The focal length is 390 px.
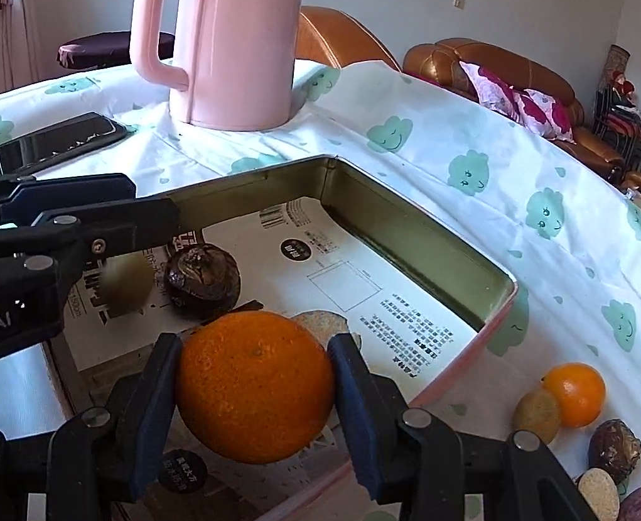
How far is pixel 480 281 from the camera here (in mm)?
200

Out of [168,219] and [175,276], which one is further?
[175,276]

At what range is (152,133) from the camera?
310mm

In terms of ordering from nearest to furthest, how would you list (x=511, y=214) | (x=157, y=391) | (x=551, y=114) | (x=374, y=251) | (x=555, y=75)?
(x=157, y=391) < (x=374, y=251) < (x=511, y=214) < (x=551, y=114) < (x=555, y=75)

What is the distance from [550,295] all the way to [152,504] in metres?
0.286

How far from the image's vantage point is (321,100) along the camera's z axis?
431 millimetres

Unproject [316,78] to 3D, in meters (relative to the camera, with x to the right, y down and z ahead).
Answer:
(0.002, -0.221, 0.435)

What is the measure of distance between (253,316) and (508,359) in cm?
16.8

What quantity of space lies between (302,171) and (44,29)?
2286 mm

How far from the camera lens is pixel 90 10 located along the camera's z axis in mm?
1520

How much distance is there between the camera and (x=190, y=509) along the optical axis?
11.1cm

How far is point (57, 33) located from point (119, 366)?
233.5 centimetres

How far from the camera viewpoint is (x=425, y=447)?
0.071 metres

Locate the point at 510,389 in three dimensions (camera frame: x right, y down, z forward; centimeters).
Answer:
(10.8, 7.0, 18.7)

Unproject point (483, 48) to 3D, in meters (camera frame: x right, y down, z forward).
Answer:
(1.275, -1.515, 2.370)

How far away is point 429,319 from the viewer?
0.693ft

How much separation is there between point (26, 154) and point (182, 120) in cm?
16.3

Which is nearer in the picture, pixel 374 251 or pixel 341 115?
pixel 374 251

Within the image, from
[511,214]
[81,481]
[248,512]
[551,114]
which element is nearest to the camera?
[81,481]

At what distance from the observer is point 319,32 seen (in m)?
1.163

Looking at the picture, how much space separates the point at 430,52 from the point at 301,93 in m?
2.334

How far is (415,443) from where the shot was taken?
73 millimetres

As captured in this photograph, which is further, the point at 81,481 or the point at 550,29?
the point at 550,29
